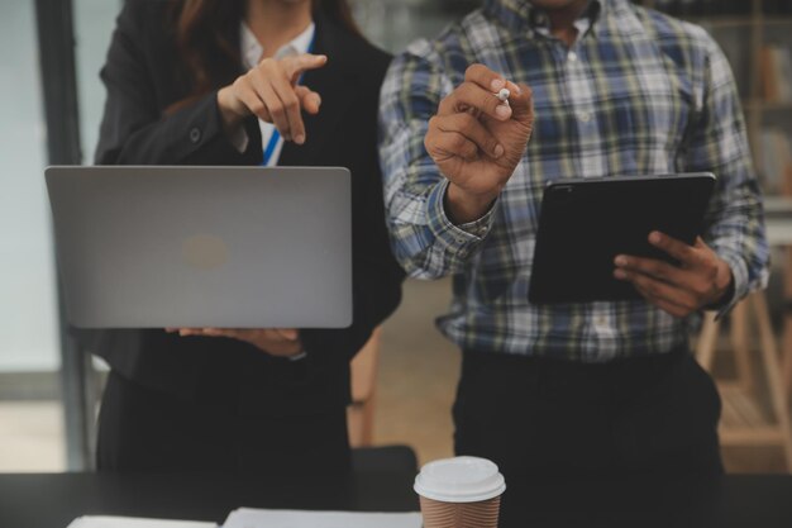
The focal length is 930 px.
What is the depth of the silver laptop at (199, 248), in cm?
113.7
